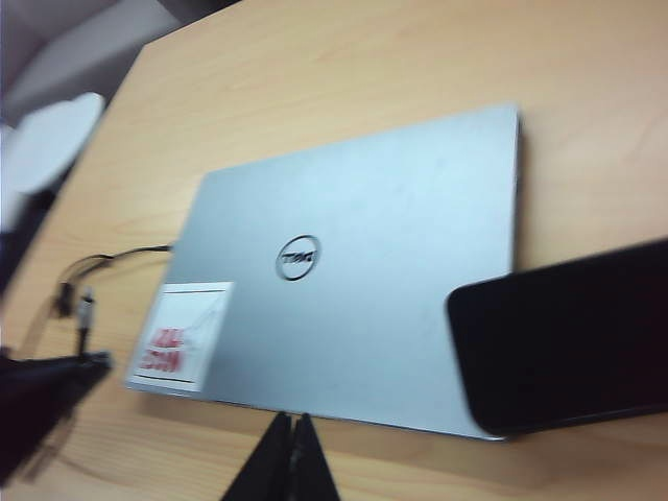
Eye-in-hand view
> Along the gripper's axis, how far is the black phone located at <562, 343> ahead of the jaws (millimeters)? Digits only.
115
> how much left or right till im lined up with the black phone located at <562, 343>
[millimeters]
115 to the right
> Determine whether the Dell logo located at <297, 256> is within 640 millimetres of the end-effector fingertips.
Yes
> Would moving the gripper 100 millimetres in its pointing direction leave it still before the silver laptop located at <320, 258>?
Yes
